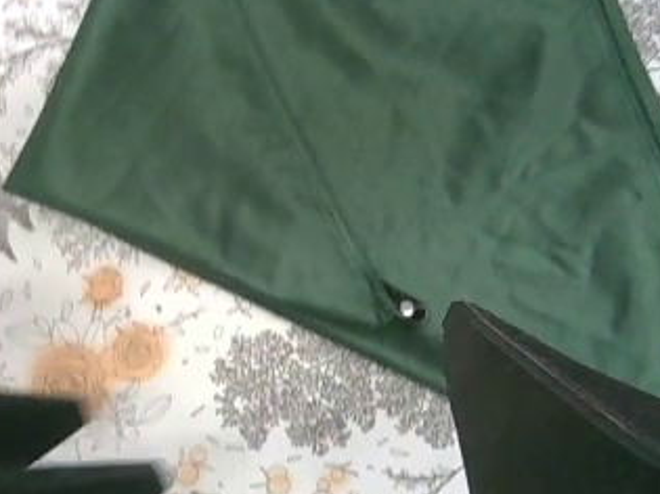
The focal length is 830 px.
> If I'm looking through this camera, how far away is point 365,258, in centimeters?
The range from the camera to point 365,258 is 42.6 centimeters.
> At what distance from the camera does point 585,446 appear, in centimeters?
Point 585,446 lies at roughly 9.8 centimeters from the camera.
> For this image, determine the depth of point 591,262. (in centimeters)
The range from the camera to point 591,262 is 42.7 centimeters.
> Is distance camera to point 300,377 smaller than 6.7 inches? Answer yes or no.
no
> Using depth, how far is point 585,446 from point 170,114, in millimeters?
The 3D distance between point 585,446 and point 170,114 comes to 361 millimeters.
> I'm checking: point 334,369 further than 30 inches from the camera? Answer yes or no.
no
